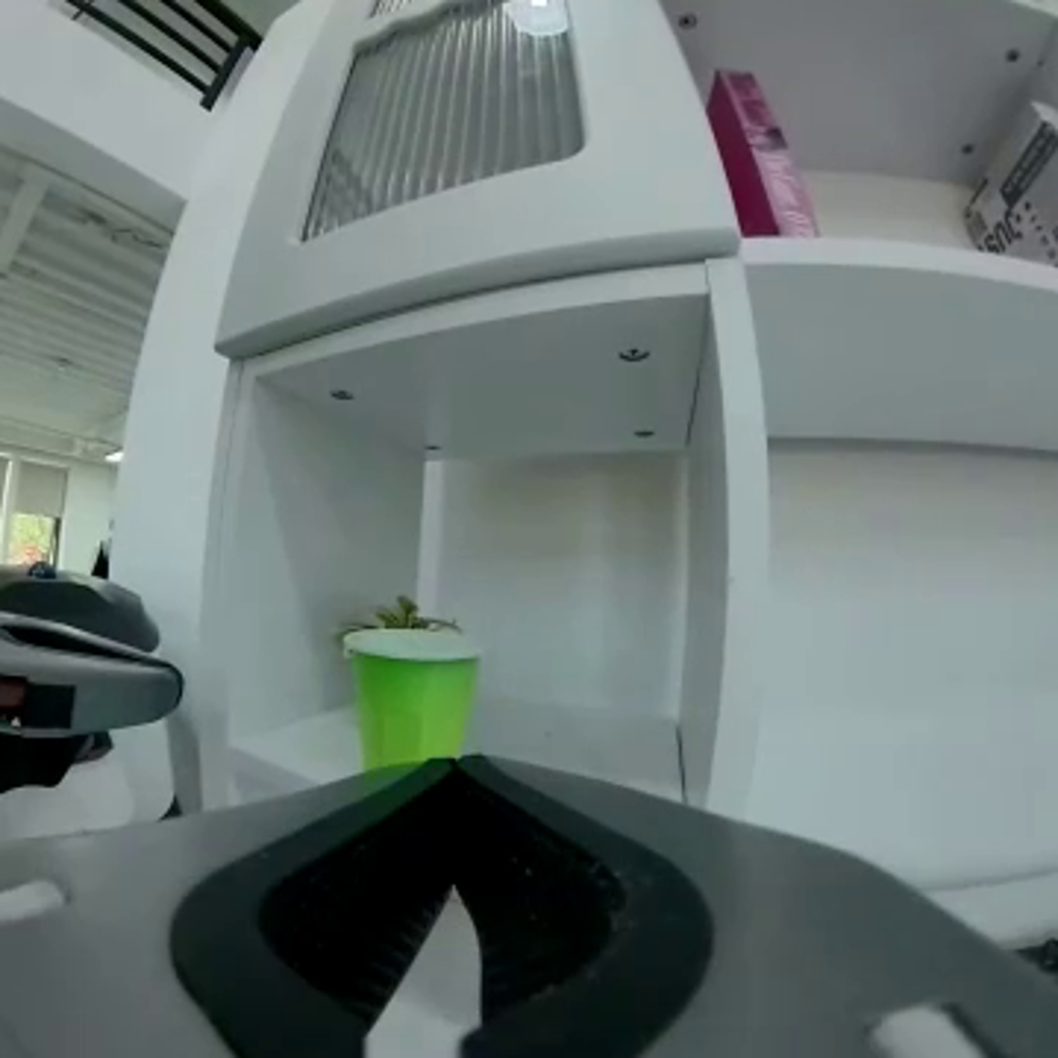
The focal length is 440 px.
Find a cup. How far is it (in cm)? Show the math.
Position in the image: (412, 695)
Edges: (360, 700), (474, 685)
Apparent size = √((474 - 360)² + (700 - 685)²) = 115 px
Physical size ≈ 5.5 cm
Distance = focal length × physical size / apparent size = 440 × 5.5 / 115 = 21.0 cm
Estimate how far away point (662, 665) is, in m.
0.420
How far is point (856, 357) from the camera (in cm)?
19.0
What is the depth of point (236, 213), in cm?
84.2
